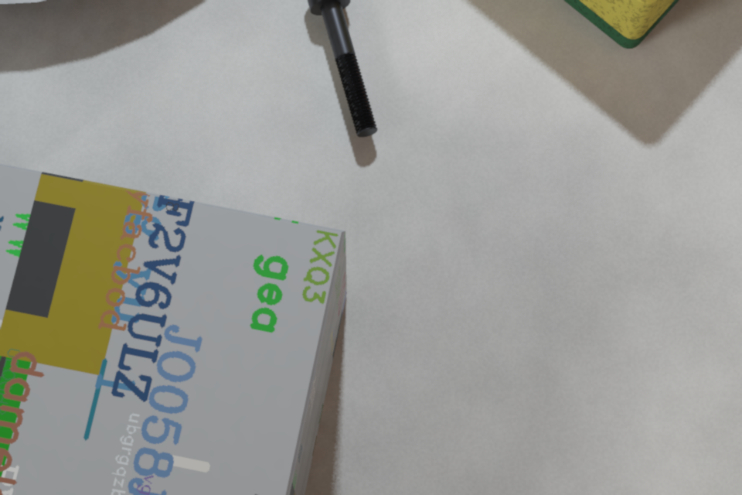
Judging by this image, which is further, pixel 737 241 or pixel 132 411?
pixel 737 241

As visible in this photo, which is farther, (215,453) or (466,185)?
(466,185)

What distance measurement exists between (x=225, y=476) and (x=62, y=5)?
16.0cm

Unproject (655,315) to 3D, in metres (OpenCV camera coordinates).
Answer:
(0.074, 0.018, 0.455)

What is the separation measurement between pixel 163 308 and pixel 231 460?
38 mm

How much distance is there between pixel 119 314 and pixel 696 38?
7.23 inches

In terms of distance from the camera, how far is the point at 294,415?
0.385m

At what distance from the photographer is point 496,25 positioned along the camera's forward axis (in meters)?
0.477

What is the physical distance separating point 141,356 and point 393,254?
93 mm

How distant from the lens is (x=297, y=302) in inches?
15.44

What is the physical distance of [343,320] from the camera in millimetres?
454

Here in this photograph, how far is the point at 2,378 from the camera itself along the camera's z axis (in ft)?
1.270

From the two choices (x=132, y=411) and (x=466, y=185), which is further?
(x=466, y=185)

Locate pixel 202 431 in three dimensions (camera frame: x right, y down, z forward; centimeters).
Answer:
(-3.7, 4.1, 38.4)

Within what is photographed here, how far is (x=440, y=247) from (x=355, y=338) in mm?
33

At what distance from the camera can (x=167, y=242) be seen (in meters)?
0.396

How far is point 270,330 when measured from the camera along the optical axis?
0.391 metres

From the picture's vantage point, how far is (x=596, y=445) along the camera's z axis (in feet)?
1.463

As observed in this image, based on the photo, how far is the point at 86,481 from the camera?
1.251ft

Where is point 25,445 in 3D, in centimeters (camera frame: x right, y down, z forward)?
(-7.6, 4.4, 38.3)
